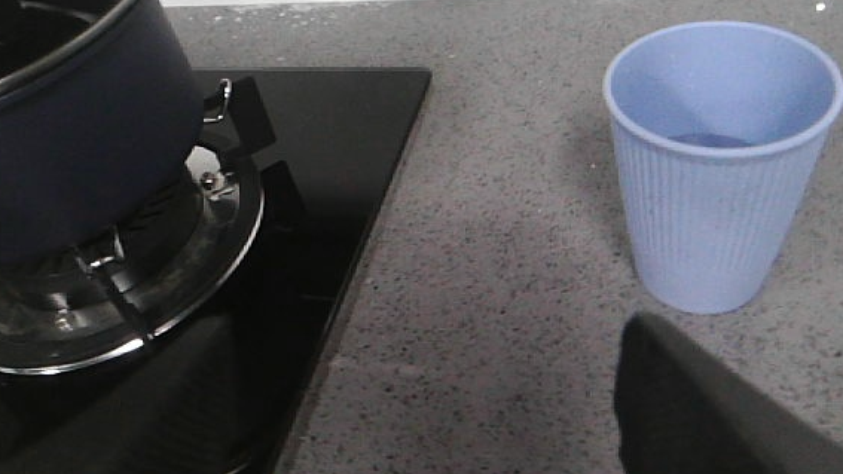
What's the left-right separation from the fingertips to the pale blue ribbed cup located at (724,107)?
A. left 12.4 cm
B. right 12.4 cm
B
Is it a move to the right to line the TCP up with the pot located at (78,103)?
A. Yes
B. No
B
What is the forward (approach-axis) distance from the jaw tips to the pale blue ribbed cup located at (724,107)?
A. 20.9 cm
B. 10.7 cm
A
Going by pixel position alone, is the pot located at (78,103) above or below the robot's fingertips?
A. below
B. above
B
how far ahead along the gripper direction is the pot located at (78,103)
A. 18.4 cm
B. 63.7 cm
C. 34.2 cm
A
